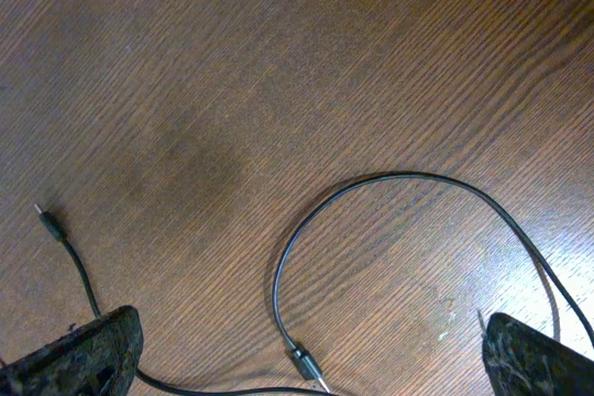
### my fingertips and the plug @ <305, 363>, less than 4 inches apart?
Nope

